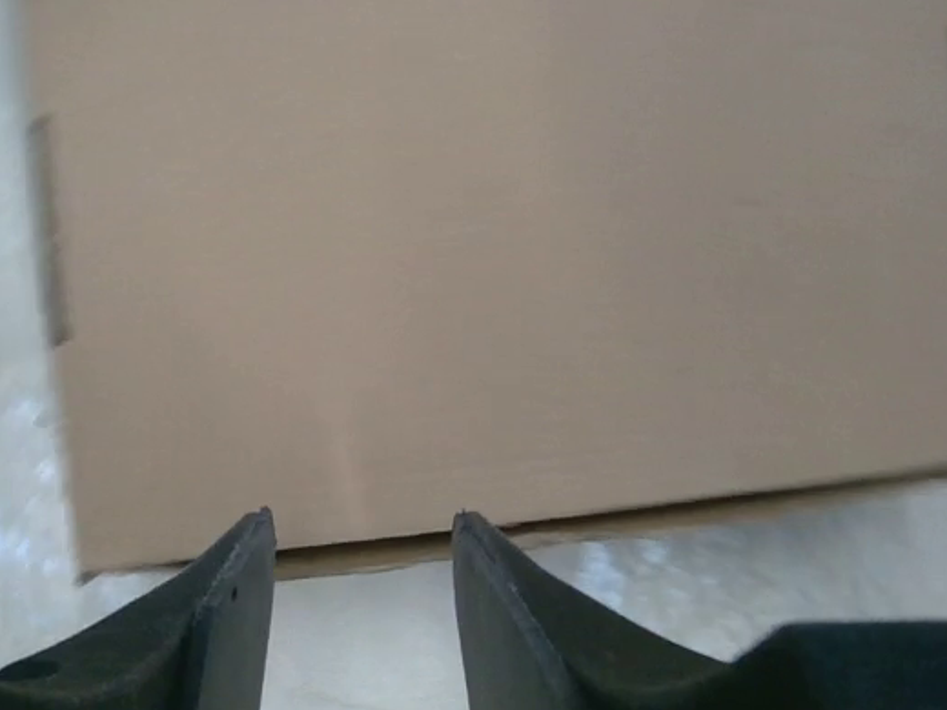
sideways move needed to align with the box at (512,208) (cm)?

About 3.9 centimetres right.

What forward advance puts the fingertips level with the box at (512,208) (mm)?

94 millimetres forward.

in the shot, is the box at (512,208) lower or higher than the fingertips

The box at (512,208) is higher in the shot.

